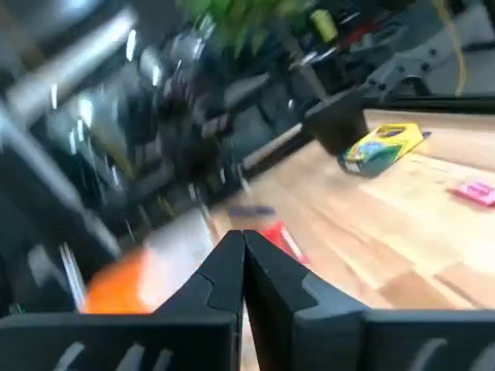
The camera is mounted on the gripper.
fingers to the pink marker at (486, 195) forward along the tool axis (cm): 21.0
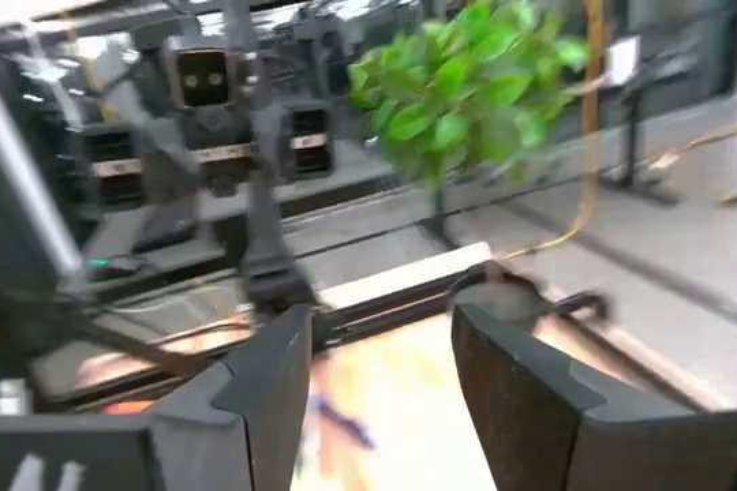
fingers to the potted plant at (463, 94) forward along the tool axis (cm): 30.2
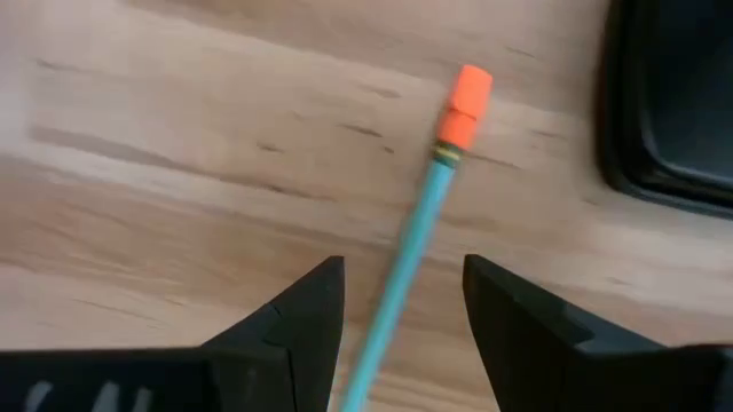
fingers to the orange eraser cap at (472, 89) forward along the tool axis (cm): 2.9
